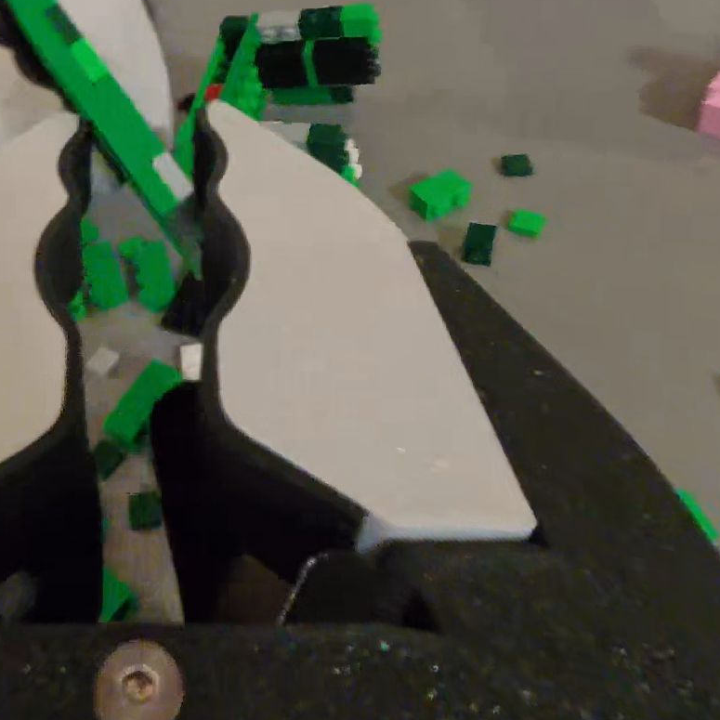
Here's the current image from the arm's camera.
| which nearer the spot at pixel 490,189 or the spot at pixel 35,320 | The spot at pixel 35,320 |
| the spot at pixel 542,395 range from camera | 8.6 centimeters |
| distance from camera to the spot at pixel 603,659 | 6.9 centimeters |
